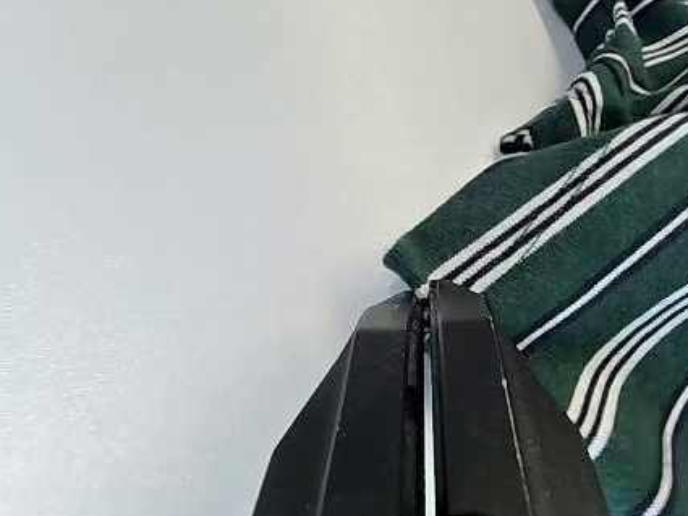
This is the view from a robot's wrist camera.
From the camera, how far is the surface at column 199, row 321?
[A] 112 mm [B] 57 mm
[A]
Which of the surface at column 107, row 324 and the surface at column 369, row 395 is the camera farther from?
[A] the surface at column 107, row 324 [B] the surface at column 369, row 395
[A]
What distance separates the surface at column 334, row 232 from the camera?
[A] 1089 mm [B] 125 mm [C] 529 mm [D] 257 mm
[B]
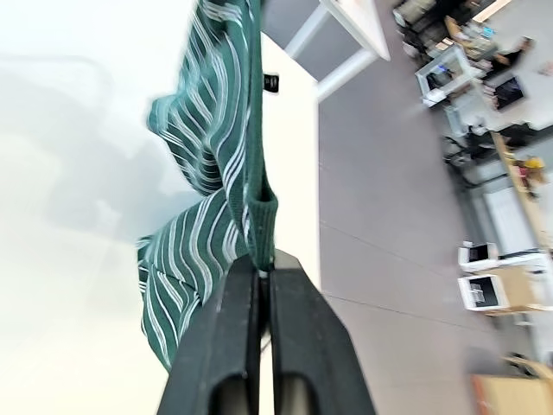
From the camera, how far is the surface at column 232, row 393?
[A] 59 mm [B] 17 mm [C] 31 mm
[A]
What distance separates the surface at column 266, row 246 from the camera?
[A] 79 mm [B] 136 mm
[A]
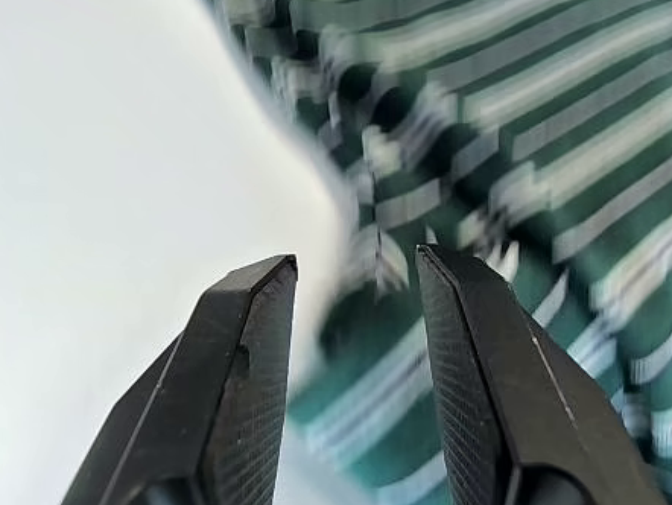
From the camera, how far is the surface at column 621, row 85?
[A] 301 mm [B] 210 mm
[B]
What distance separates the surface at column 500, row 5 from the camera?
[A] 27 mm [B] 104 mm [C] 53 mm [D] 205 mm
[D]
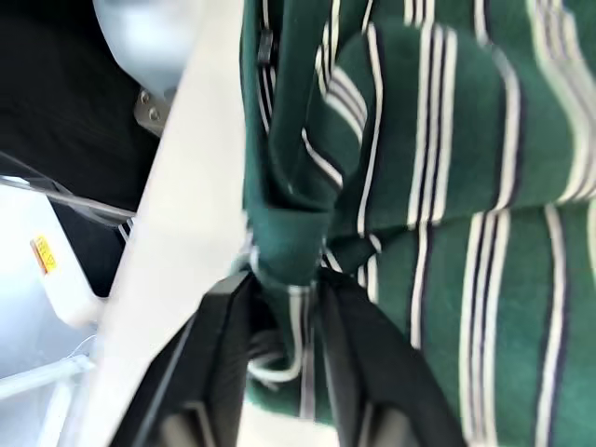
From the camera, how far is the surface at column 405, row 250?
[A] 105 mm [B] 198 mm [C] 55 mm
[A]
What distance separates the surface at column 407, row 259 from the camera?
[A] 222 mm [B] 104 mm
[B]
